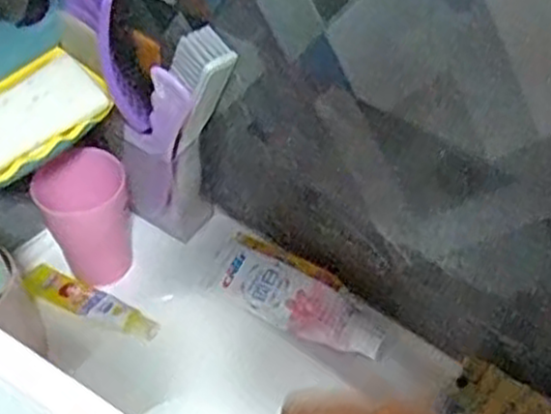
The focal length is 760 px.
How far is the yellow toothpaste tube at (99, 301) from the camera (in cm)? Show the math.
Endpoints: (25, 272), (155, 336)
Actual size: about 12.2 cm
Size in pixels = sqrt((155 - 25)^2 + (336 - 272)^2) = 145 px
Distance from the camera = focal length * actual size / size in pixels = 760 * 12.2 / 145 = 63.9 cm
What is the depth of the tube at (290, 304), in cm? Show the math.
Endpoints: (220, 254), (381, 346)
Actual size: about 15.7 cm
Size in pixels = sqrt((381 - 220)^2 + (346 - 254)^2) = 185 px
Distance from the camera = focal length * actual size / size in pixels = 760 * 15.7 / 185 = 64.5 cm
